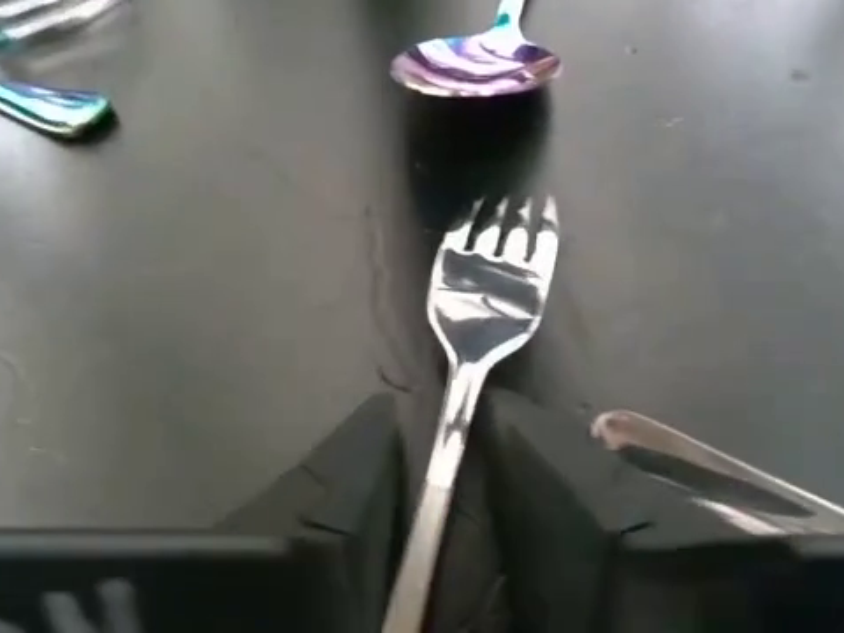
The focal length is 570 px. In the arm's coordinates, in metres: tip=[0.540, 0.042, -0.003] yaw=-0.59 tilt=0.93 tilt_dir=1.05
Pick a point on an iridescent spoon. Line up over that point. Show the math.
Iridescent spoon: at (475, 65)
Where the gripper would land: (444, 415)
Offset right in the picture ≈ 0.010 m
Offset up in the picture ≈ 0.067 m
Picture right, in the arm's axes = (cos(yaw), sin(yaw)) = (cos(-0.59), sin(-0.59)) = (0.831, -0.556)
Picture up, in the arm's axes = (-sin(yaw), cos(yaw)) = (0.556, 0.831)
Move = offset right * picture right + offset up * picture up = 0.010 * (0.831, -0.556) + 0.067 * (0.556, 0.831) = (0.046, 0.050) m
New position = tip + move = (0.540, 0.042) + (0.046, 0.050) = (0.586, 0.092) m
Length of the move = sqrt(0.046^2 + 0.050^2) = 0.068 m
Lined up before the move (within 0.02 m)? 0.068 >= 0.02, so no
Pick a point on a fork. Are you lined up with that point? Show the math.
Fork: at (493, 289)
Where the gripper would land: (444, 415)
Offset right in the picture ≈ 0.010 m
Offset up in the picture ≈ 0.014 m
Picture right, in the arm's axes = (cos(yaw), sin(yaw)) = (cos(-0.59), sin(-0.59)) = (0.831, -0.556)
Picture up, in the arm's axes = (-sin(yaw), cos(yaw)) = (0.556, 0.831)
Move = offset right * picture right + offset up * picture up = 0.010 * (0.831, -0.556) + 0.014 * (0.556, 0.831) = (0.016, 0.006) m
New position = tip + move = (0.540, 0.042) + (0.016, 0.006) = (0.556, 0.048) m
Length of the move = sqrt(0.016^2 + 0.006^2) = 0.017 m
Lined up (within 0.02 m)? 0.017 < 0.02, so yes
